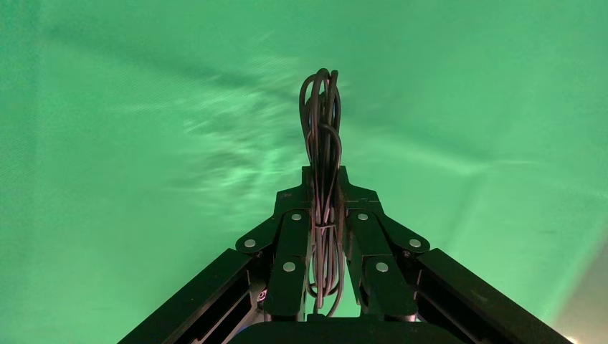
depth at the spot at (130, 194) (millimeters): 217
depth at the spot at (145, 207) (millimeters): 222
depth at the spot at (95, 258) (millimeters): 228
depth at the spot at (27, 192) (millimeters): 208
depth at the spot at (587, 80) (millimeters): 242
